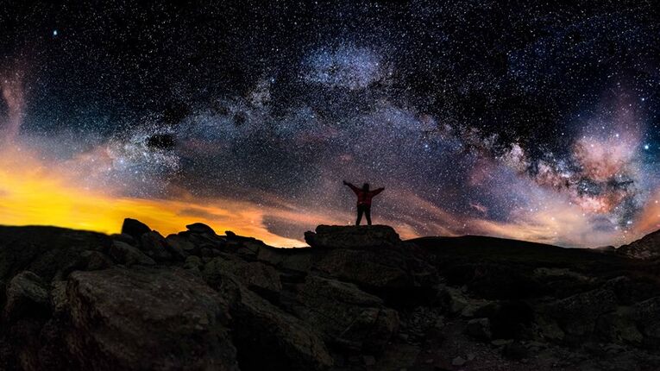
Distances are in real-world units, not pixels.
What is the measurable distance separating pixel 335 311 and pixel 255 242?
414 inches

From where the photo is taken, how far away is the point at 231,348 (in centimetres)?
905

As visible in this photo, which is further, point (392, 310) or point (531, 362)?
point (392, 310)

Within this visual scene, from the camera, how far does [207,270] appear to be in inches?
625

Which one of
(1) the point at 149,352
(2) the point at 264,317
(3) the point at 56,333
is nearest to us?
(1) the point at 149,352

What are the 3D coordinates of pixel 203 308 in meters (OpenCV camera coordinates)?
(-3.18, 3.08, 9.27)

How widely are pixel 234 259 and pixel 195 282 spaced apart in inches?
279

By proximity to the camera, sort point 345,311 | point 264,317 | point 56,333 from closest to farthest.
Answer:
point 56,333 < point 264,317 < point 345,311

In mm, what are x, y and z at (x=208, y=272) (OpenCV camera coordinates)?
(-5031, 3586, 15281)

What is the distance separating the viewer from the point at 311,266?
63.8ft

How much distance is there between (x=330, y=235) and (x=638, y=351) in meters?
13.8

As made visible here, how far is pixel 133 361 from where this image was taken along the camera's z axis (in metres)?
7.65

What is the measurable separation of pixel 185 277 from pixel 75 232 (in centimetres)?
1075

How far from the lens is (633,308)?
45.1 feet

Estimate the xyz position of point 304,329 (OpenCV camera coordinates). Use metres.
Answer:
(-0.86, 4.78, 12.29)

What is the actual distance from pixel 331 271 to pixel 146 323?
1117 centimetres

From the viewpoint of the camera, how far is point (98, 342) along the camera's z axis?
26.6 feet

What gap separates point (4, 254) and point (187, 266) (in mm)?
7869

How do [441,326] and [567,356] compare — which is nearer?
[567,356]

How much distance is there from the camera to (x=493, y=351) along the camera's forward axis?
12914 mm

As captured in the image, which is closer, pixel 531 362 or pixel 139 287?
pixel 139 287

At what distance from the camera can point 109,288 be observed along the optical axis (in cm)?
895

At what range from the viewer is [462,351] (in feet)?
43.3
